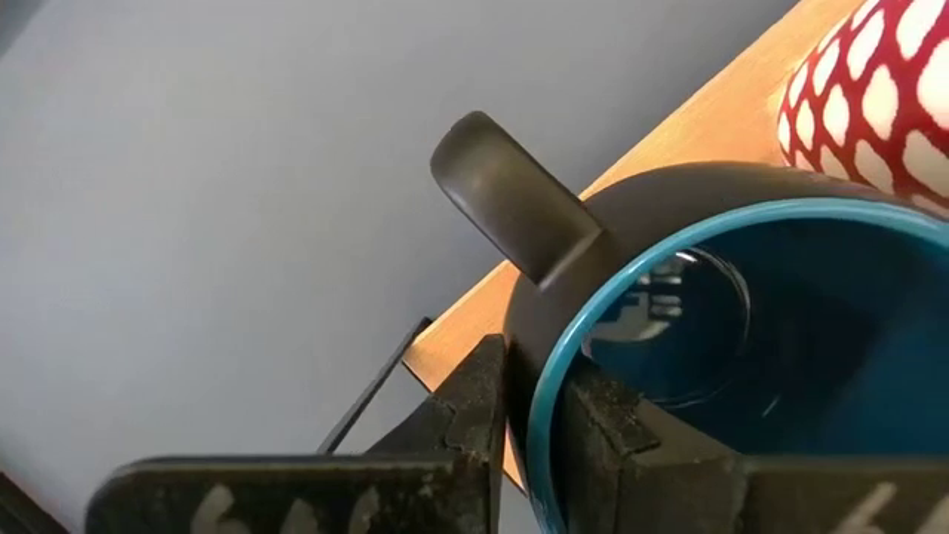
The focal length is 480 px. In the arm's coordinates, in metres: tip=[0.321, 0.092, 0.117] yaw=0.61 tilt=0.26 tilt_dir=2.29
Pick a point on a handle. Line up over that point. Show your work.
Handle: pixel (519, 205)
Spot straight below the gripper: (523, 355)
Gap right in the image ≈ -0.002 m
Gap up in the image ≈ 0.034 m
Image right, in the arm's axes = (cos(yaw), sin(yaw)) = (cos(0.61), sin(0.61)) = (0.820, 0.573)
Image up, in the arm's axes = (-sin(yaw), cos(yaw)) = (-0.573, 0.820)
Move = gap right · image right + gap up · image up = -0.002 · (0.820, 0.573) + 0.034 · (-0.573, 0.820) = (-0.021, 0.027) m
Target = tip + move = (0.321, 0.092) + (-0.021, 0.027) = (0.300, 0.119) m
Distance to move = √((-0.021)² + 0.027²) = 0.034 m
Already lined up (within 0.02 m)? 0.034 ≥ 0.02, so no
